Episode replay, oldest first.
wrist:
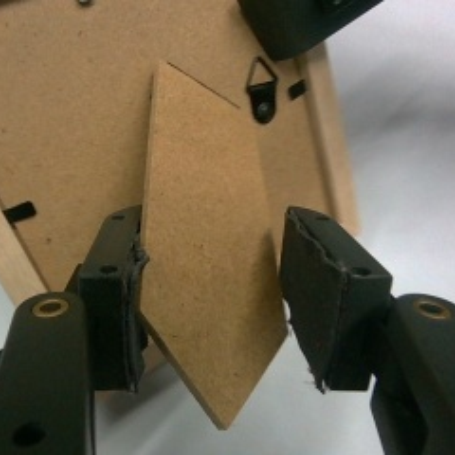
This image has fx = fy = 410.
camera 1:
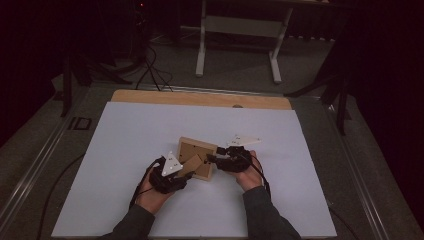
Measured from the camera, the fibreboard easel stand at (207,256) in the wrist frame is 85 millimetres away.
